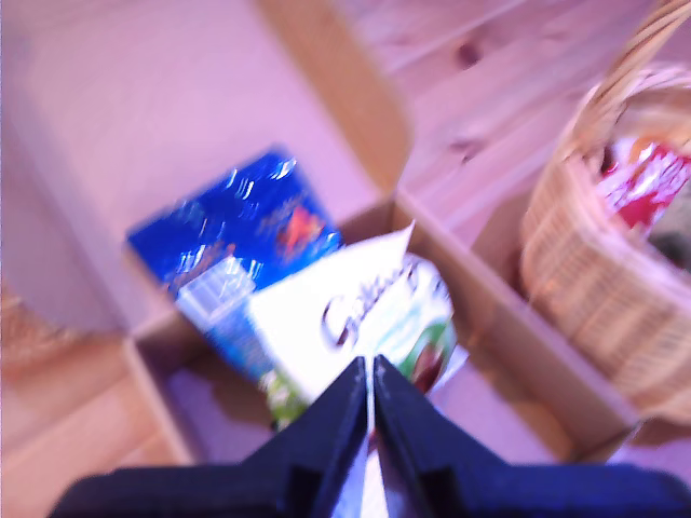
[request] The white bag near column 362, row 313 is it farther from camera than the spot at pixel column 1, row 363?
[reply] No.
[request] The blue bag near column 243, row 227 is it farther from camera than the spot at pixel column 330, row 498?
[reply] Yes.
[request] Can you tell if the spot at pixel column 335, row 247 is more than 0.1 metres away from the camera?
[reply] Yes.
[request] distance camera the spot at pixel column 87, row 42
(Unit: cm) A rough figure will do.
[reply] 29 centimetres.
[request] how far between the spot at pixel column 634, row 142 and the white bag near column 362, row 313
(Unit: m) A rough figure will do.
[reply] 0.25 metres.
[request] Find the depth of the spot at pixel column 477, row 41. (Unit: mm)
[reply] 534 millimetres.
